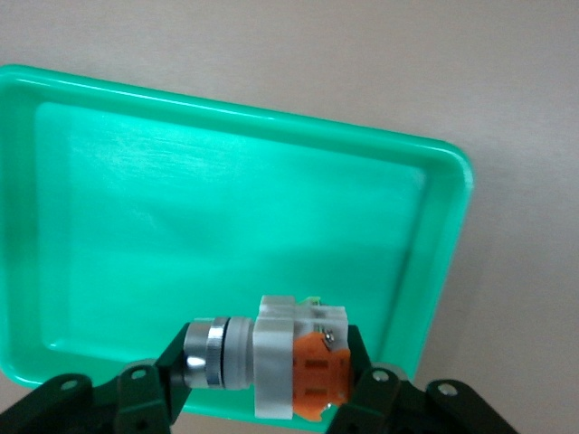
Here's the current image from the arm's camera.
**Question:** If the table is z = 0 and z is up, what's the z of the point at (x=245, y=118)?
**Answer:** Its height is 2.7 cm.

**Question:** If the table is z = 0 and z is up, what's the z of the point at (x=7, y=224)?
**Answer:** It's 1.9 cm up.

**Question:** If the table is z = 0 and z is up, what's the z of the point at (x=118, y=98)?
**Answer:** It's 2.6 cm up.

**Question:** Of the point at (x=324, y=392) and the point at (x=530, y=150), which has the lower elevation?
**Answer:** It's the point at (x=530, y=150).

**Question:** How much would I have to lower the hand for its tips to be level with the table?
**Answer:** The drop is 12.1 cm.

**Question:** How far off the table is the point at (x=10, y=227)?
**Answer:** It's 1.8 cm up.

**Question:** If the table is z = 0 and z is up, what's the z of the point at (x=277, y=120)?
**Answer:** Its height is 2.7 cm.

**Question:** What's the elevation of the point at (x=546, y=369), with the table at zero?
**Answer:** Its height is 0.0 cm.

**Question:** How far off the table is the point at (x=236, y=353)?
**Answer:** Its height is 15.4 cm.

